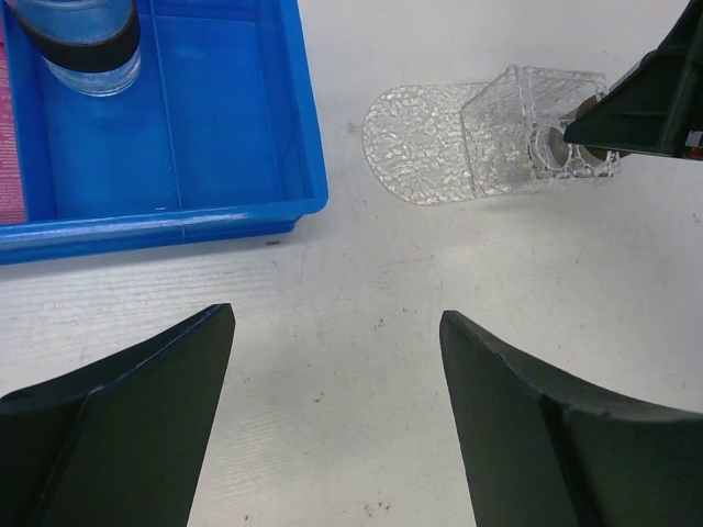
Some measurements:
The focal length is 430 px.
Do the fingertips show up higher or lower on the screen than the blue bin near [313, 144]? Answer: lower
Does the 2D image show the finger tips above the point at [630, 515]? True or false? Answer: true
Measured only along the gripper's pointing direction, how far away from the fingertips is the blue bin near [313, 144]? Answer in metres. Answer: 0.161
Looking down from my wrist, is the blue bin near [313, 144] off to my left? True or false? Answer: true
